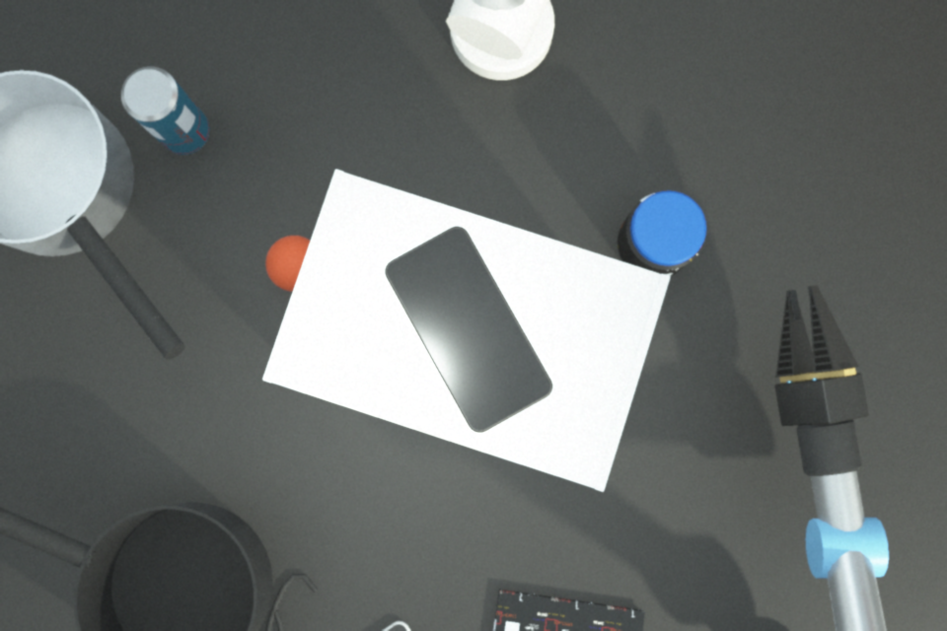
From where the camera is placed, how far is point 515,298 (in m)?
0.85

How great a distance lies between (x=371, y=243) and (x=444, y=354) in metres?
0.10

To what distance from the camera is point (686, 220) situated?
1063 millimetres

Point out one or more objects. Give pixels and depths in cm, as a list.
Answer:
- phone [469,329]: 83.6 cm
- ball [286,260]: 110.1 cm

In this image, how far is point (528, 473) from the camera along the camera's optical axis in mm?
1134

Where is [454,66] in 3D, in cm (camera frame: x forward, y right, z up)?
(117.9, -2.0, 26.4)

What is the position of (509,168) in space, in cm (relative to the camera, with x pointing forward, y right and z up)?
(116.7, 3.8, 15.5)

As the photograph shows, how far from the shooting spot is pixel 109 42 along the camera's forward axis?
3.881 ft

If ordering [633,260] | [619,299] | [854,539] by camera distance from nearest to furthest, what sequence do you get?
[619,299] → [854,539] → [633,260]

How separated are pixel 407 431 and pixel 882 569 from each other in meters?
0.47

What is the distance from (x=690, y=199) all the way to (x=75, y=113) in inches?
25.30

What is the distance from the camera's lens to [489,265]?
2.786 ft

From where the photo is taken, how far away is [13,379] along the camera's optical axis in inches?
45.11

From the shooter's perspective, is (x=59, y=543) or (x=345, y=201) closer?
(x=345, y=201)

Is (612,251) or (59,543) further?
(612,251)

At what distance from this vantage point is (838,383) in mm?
1004

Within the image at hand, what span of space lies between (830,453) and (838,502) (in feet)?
0.15

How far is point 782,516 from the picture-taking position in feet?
3.70
